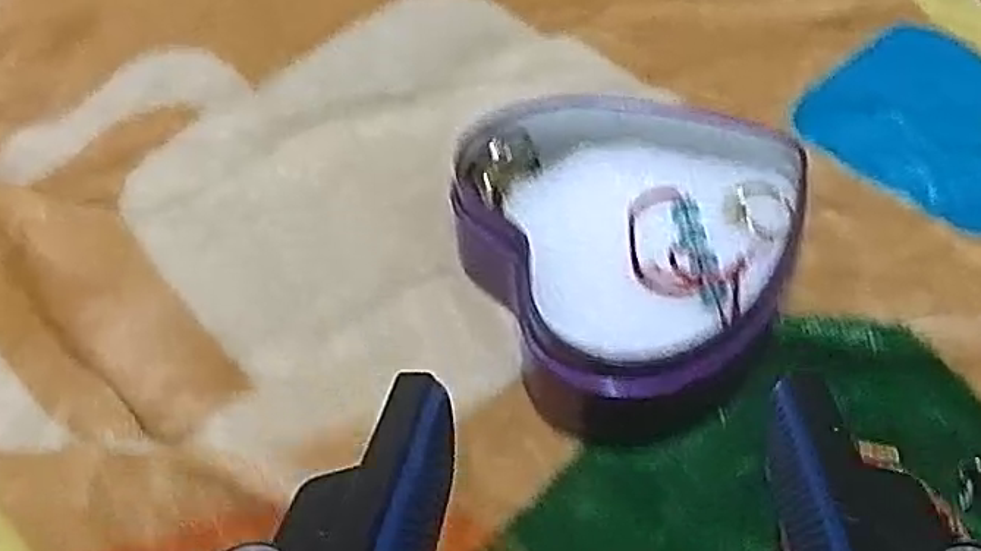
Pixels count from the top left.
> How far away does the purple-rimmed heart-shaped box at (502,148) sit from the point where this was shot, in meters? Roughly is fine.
Approx. 0.27 m.
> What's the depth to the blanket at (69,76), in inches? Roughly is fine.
Approx. 11 in.
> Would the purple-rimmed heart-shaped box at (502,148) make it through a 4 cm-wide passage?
Nope.
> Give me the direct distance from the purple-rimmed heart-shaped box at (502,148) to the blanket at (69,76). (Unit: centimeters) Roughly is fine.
Approx. 16 cm.
